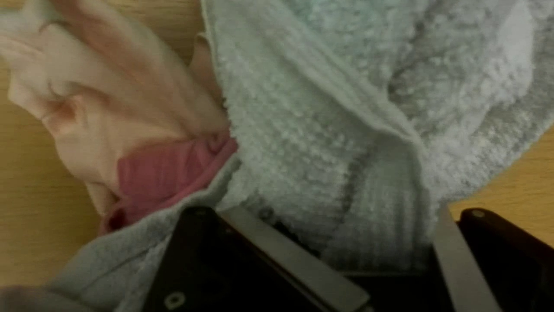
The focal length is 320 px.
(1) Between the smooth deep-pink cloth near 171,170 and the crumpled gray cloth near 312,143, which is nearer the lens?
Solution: The crumpled gray cloth.
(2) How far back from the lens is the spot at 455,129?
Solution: Approx. 10.5cm.
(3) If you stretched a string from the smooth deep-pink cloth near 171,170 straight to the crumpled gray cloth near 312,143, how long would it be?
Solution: Approx. 7.5cm.
